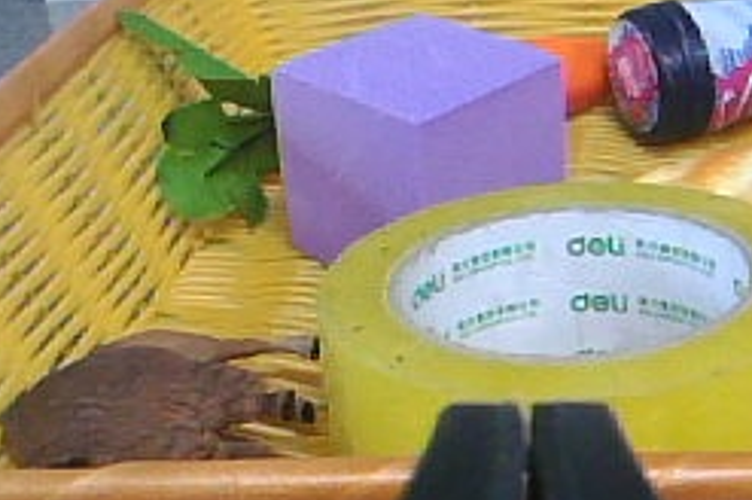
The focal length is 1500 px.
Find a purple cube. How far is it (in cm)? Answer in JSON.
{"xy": [418, 114], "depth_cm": 39.4}
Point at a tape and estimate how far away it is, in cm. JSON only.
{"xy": [668, 306], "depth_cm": 35.4}
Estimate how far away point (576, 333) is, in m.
0.365
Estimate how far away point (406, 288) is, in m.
0.328
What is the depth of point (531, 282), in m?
0.359
